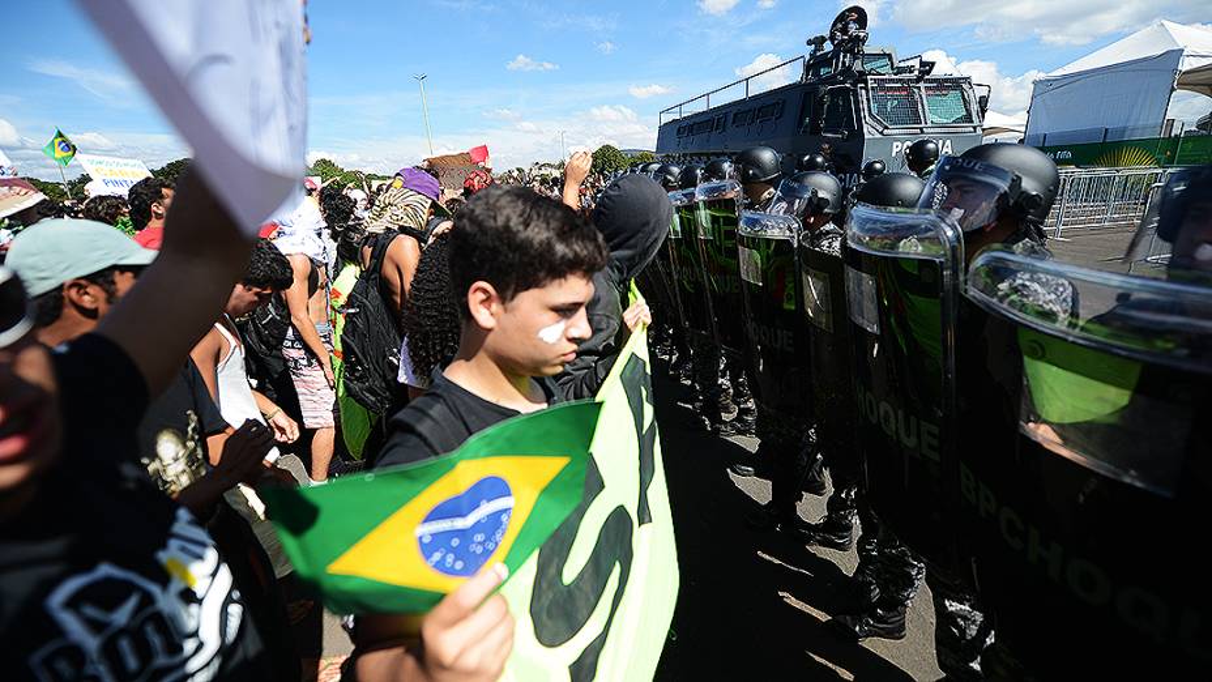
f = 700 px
Straight-line distance, the spot at pixel (180, 101) to the police helmet near (1028, 177): 192cm.
The police helmet near (1028, 177) is at a depth of 183cm.
The spot at pixel (393, 520) has a depth from the camera of 80cm.
The distance between the lens and the spot at pixel (180, 101) is 61cm.
